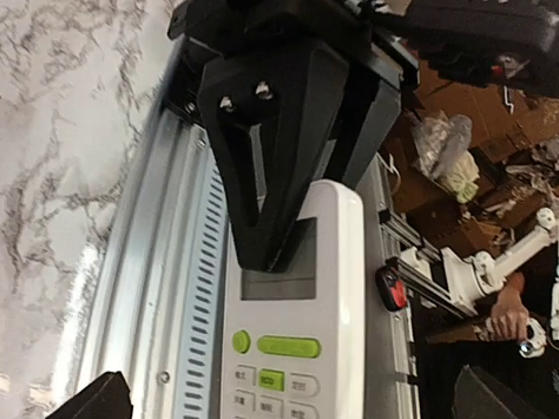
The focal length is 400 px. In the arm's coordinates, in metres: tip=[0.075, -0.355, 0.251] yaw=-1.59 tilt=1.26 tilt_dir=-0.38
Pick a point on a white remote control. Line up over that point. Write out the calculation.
White remote control: pixel (293, 388)
Spot straight below the gripper: (50, 413)
Offset right in the image ≈ 0.016 m
Offset up in the image ≈ 0.006 m
Image right, in the arm's axes = (cos(yaw), sin(yaw)) = (cos(-1.59), sin(-1.59)) = (-0.019, -1.000)
Image up, in the arm's axes = (-sin(yaw), cos(yaw)) = (1.000, -0.019)
Move = offset right × image right + offset up × image up = 0.016 × (-0.019, -1.000) + 0.006 × (1.000, -0.019) = (0.006, -0.016) m
New position = tip + move = (0.075, -0.355) + (0.006, -0.016) = (0.081, -0.371) m
Length of the move = √(0.006² + (-0.016)²) = 0.017 m
Lined up before the move (within 0.02 m)? 0.017 < 0.02, so yes
